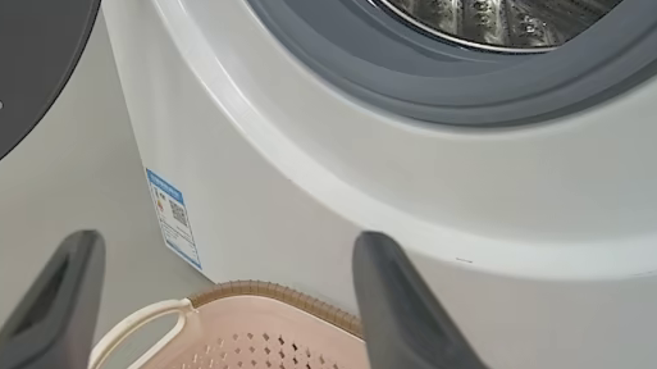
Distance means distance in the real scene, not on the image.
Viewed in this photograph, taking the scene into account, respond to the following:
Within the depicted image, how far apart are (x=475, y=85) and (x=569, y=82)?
43 mm

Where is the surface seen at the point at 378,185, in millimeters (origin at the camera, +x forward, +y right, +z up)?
(391, 29, 0)

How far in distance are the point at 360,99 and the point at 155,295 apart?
374 millimetres

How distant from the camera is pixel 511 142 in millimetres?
315

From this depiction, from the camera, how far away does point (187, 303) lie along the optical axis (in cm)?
44.6

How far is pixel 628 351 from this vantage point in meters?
0.306

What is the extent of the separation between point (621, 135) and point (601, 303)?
7.6 cm

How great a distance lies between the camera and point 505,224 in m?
0.338

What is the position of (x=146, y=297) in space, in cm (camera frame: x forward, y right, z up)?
(63.6, -18.8, -11.8)

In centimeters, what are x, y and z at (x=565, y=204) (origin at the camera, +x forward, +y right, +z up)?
(30.9, 10.5, -0.8)

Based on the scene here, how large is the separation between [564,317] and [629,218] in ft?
0.196

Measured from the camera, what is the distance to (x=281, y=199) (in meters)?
0.443

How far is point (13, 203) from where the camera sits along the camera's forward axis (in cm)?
74.6

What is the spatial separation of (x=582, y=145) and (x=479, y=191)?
6.2 centimetres

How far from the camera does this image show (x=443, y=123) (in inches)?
13.40

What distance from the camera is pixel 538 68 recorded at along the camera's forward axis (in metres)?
0.282

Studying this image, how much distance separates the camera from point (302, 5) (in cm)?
37.6

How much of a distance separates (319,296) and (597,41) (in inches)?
10.83
